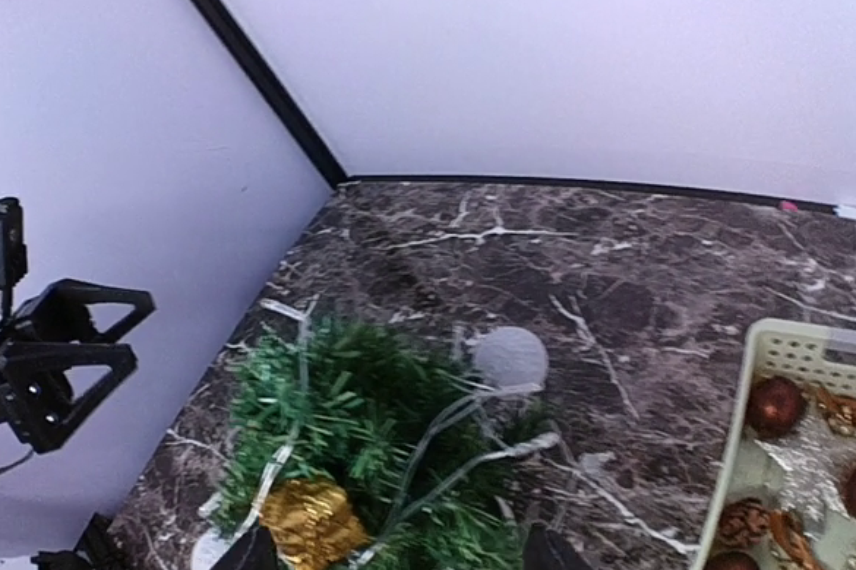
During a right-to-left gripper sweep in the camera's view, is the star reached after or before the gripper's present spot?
before
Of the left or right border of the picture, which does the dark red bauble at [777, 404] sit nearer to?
right
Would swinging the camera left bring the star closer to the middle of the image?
no
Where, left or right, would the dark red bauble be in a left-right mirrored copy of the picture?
left
